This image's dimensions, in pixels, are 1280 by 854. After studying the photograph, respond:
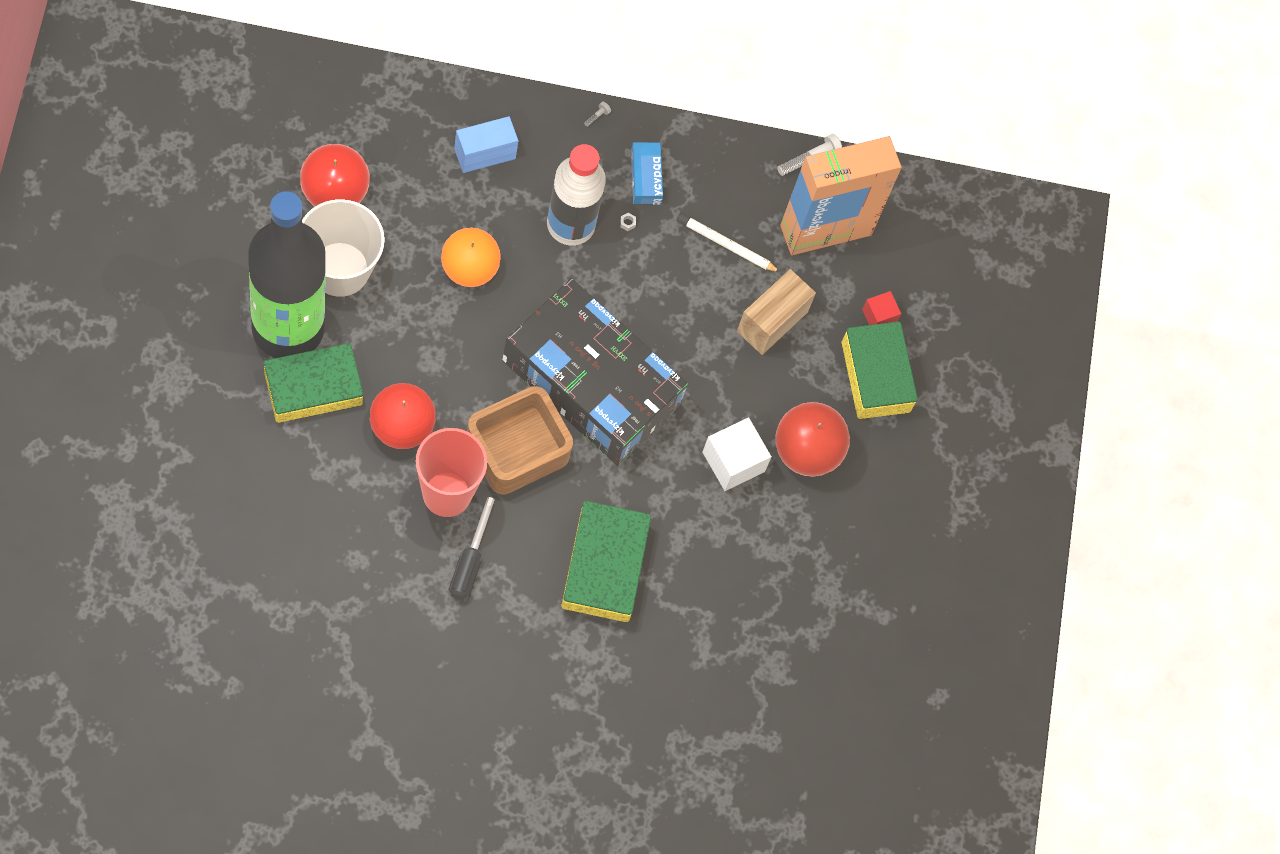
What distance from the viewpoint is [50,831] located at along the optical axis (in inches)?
110.73

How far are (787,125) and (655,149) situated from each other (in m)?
0.793

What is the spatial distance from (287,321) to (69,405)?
9.92 inches

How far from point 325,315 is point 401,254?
0.351 ft

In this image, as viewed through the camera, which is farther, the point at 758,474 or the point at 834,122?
the point at 834,122

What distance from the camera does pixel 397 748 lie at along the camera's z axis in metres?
2.879

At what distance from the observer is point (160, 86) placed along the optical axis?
310.6 centimetres

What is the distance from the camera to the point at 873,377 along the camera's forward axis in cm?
303.5

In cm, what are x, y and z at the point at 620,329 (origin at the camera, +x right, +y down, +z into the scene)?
(-2.0, -10.1, 299.6)

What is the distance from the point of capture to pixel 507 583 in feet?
9.684

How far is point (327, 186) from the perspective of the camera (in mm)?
3019

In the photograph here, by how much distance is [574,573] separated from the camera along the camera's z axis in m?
2.929

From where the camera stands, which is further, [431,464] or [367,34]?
[367,34]

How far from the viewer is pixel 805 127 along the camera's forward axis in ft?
12.744

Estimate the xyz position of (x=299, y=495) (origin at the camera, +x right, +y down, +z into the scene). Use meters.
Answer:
(-0.350, 0.070, 2.961)

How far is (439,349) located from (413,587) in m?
0.263

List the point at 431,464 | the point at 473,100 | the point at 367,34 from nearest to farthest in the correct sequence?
the point at 431,464 < the point at 473,100 < the point at 367,34
